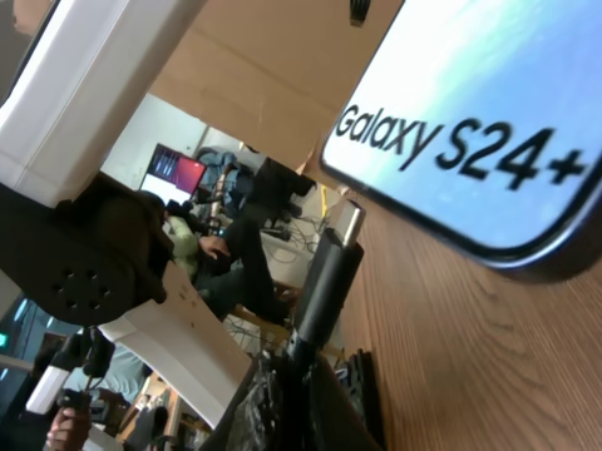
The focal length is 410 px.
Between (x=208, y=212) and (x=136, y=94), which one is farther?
(x=208, y=212)

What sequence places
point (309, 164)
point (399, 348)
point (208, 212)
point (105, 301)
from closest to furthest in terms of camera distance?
point (105, 301) → point (399, 348) → point (309, 164) → point (208, 212)

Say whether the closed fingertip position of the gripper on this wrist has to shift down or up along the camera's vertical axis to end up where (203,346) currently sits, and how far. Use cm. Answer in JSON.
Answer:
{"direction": "down", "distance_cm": 5.7}

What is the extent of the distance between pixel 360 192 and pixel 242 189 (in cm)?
352.0

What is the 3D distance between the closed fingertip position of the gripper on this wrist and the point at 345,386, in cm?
48.3

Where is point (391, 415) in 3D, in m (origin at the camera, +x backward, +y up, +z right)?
(-0.473, -0.221, 0.106)

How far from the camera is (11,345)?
12.930 feet

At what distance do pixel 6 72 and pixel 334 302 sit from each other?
13.422 feet

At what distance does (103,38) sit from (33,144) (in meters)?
0.07

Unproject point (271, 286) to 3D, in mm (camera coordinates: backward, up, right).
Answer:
(-2037, -303, -146)

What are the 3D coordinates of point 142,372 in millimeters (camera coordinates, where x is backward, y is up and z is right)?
(-2347, -850, -914)

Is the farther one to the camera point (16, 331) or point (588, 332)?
point (16, 331)

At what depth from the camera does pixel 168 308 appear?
0.941 feet

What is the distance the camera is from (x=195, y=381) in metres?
0.32

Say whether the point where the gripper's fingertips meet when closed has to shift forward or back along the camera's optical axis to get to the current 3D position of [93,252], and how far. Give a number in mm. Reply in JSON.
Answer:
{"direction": "forward", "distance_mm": 147}

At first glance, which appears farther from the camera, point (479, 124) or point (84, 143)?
point (84, 143)

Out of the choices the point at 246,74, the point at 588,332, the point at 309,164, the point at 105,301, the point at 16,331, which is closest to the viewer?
the point at 105,301

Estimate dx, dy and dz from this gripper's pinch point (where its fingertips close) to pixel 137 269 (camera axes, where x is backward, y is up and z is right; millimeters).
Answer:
(-161, 6, -103)

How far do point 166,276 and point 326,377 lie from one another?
0.24m

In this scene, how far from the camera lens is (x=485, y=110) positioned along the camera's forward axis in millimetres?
62

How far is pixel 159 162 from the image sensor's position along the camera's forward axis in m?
2.43

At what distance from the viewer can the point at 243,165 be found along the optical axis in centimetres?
372.7

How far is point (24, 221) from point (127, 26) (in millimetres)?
121

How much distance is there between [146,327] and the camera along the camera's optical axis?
0.29m

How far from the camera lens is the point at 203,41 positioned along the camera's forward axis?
2.376ft

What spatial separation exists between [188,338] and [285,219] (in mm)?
3224

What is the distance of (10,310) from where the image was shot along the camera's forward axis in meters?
4.00
